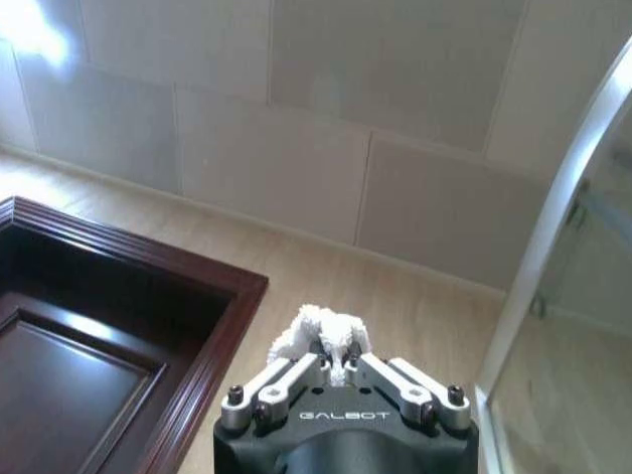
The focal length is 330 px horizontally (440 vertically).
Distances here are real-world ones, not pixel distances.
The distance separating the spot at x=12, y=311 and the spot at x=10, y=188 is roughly 0.403 m.
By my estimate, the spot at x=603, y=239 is 0.442 m from the camera.
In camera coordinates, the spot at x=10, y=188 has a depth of 1.077 m.
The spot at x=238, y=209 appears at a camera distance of 1.085 m.
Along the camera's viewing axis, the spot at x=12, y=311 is 0.857 m out.
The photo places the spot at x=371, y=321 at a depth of 0.841 m.
